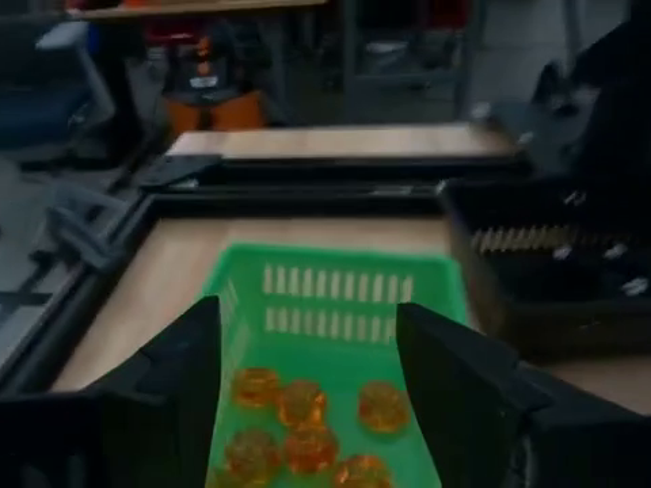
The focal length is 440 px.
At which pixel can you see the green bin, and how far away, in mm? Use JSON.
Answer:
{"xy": [326, 285], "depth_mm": 225}

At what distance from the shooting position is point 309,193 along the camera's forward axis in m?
0.34

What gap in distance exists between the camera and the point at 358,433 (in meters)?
0.20

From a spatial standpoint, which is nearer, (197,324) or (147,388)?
(147,388)

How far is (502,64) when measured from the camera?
3.05m

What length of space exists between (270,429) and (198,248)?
0.519 ft

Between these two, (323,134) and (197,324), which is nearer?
(197,324)

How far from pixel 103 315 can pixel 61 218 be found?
0.08 meters

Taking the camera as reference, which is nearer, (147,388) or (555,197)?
(147,388)

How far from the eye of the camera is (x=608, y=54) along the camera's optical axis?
11.39 inches

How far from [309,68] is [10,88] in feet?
6.08

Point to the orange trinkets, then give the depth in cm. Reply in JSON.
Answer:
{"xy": [299, 404], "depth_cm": 20.1}

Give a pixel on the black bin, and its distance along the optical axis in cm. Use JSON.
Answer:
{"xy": [590, 258], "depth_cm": 27.9}

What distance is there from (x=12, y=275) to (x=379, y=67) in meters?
1.98

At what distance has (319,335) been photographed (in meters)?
0.24

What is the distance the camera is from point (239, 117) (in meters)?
2.00

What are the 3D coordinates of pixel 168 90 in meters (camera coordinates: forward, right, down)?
(1.966, -0.720, -0.705)

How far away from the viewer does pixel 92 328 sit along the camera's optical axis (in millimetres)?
254

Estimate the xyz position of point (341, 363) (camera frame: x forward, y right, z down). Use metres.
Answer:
(0.228, 0.008, 0.062)

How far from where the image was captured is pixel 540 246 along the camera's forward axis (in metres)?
0.29
